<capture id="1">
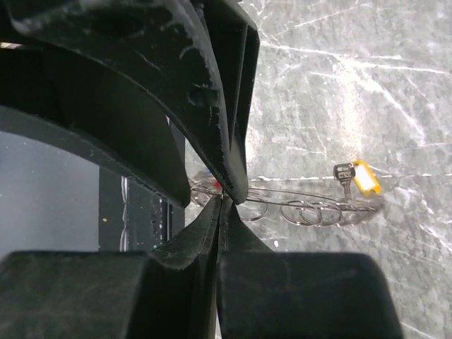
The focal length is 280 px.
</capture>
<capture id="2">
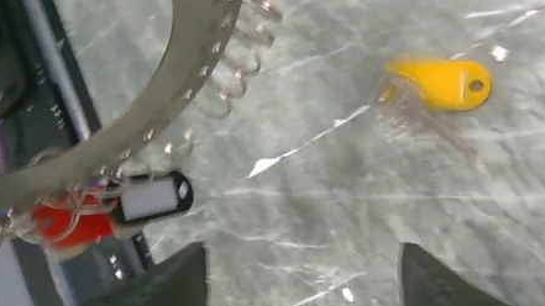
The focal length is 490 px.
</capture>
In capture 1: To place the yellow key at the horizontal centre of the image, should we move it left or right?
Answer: Left.
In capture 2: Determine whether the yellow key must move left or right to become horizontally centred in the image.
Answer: Left.
